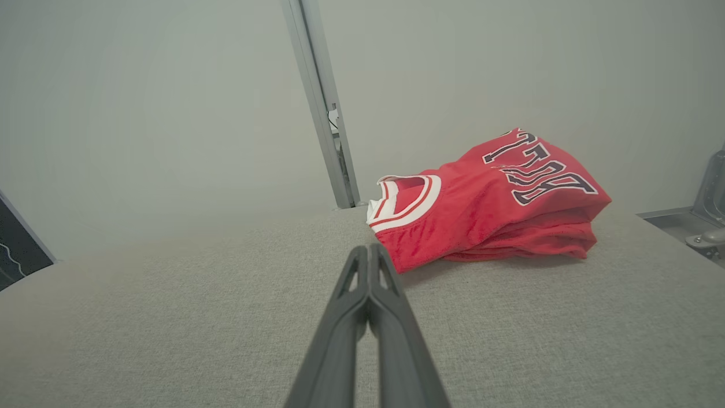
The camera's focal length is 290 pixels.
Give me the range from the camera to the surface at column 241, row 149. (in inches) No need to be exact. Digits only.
29

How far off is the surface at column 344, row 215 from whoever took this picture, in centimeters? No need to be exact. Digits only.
44

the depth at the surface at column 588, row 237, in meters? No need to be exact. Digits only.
0.25

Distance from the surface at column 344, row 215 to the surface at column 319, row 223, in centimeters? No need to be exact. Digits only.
4

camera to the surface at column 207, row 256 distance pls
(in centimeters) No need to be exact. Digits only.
41

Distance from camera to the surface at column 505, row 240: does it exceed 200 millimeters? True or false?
true

